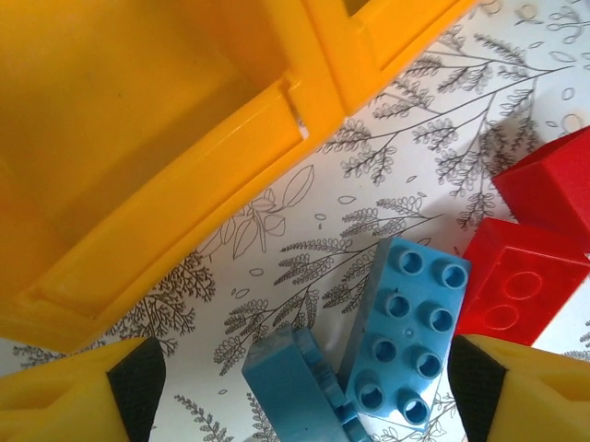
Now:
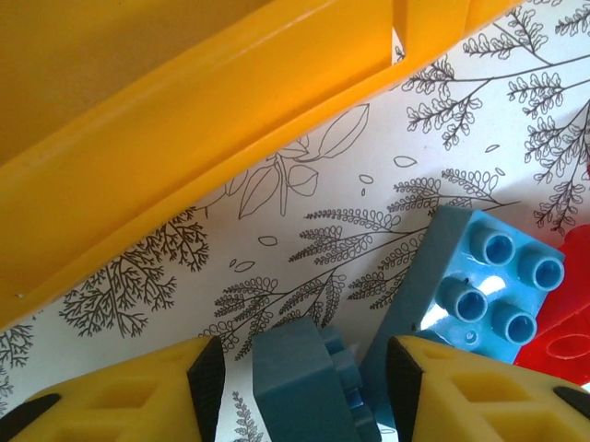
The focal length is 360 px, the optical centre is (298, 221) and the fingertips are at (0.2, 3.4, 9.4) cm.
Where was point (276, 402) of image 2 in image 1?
[256, 374]
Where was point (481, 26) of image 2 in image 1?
[364, 102]
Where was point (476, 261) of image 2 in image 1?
[399, 274]
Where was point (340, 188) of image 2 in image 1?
[302, 226]
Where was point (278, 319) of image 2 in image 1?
[273, 330]
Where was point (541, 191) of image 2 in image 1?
[458, 204]
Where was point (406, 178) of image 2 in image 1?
[350, 211]
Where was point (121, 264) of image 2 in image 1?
[155, 304]
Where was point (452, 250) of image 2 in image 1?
[381, 268]
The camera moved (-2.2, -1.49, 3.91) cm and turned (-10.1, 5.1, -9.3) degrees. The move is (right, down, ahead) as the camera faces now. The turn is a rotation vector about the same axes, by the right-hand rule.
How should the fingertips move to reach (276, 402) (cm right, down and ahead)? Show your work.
Match in image 1: (256, 374)
Lens distortion: small
With the camera's turn undone = (256, 374) rotated by (10.1, -5.1, 9.3) degrees = (208, 295)
Parallax in y = 295 - 402 = -107 px
Pixels from centre = 295 - 221 = 74 px
Depth = (focal length * move down - pixels from centre * move ahead) / parallax = (360 * (-1.49) - 74 * 3.91) / (-107) = (-536.4 - 289.34) / (-107) = -825.74 / (-107) = 7.7 cm
Right of the camera = (x - centre x) * depth / focal length = (276 - 298) * 7.7 / 360 = -0.5 cm
Down from the camera = (y - centre y) * depth / focal length = (402 - 221) * 7.7 / 360 = 3.9 cm
From the fingertips = (right, down, depth) - fingertips = (-0.5, 3.9, 7.7) - (0.2, 3.4, 9.4) = (-0.7, 0.5, -1.7) cm
If I closed now, would that point be between the fingertips? yes
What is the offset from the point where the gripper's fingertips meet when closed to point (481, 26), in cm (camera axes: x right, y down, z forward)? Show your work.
Match in image 1: (364, 102)
Lens distortion: small
With the camera's turn undone = (364, 102) rotated by (10.1, -5.1, 9.3) degrees = (360, 40)
Parallax in x = 360 - 481 = -121 px
Pixels from centre = 360 - 298 = 62 px
Depth = (focal length * move right - pixels from centre * move ahead) / parallax = (360 * (-2.2) - 62 * 3.91) / (-121) = (-792 - 242.42) / (-121) = -1034.42 / (-121) = 8.5 cm
Right of the camera = (x - centre x) * depth / focal length = (481 - 298) * 8.5 / 360 = 4.3 cm
Down from the camera = (y - centre y) * depth / focal length = (26 - 221) * 8.5 / 360 = -4.6 cm
From the fingertips = (right, down, depth) - fingertips = (4.3, -4.6, 8.5) - (0.2, 3.4, 9.4) = (4.1, -8.0, -0.9) cm
If I closed now, would that point be between the fingertips? no
